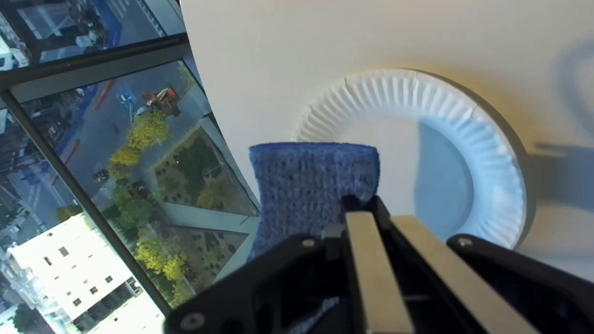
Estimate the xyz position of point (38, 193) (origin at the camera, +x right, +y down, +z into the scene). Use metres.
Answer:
(-1.328, 0.137, 1.809)

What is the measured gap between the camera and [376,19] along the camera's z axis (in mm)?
286

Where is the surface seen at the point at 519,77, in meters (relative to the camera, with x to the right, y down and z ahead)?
(0.158, -0.064, 0.248)

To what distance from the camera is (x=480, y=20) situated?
0.807 feet

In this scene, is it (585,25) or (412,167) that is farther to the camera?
(412,167)

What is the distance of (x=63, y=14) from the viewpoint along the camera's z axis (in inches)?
70.74

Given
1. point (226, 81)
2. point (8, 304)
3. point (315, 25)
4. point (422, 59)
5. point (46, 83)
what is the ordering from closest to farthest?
point (422, 59) < point (315, 25) < point (226, 81) < point (46, 83) < point (8, 304)

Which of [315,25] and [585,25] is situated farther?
[315,25]

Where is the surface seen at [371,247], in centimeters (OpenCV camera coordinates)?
(2.4, 2.6, 11.2)

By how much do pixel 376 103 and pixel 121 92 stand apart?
7.364 ft

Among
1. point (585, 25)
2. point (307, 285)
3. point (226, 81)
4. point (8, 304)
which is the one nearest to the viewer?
point (307, 285)

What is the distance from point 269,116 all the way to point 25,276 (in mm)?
1913

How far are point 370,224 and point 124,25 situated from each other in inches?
87.86

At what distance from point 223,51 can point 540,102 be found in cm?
30.5

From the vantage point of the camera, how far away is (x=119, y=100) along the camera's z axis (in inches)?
85.32

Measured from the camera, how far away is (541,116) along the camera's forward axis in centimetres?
25.1

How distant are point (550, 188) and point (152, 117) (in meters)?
2.332

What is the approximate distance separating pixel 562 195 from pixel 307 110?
8.60 inches

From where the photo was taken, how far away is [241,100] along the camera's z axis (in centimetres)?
40.8

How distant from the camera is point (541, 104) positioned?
0.248 m

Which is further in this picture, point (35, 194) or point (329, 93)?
point (35, 194)

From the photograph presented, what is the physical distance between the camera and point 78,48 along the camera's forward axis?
5.965 feet

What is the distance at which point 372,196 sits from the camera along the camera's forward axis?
0.548 ft
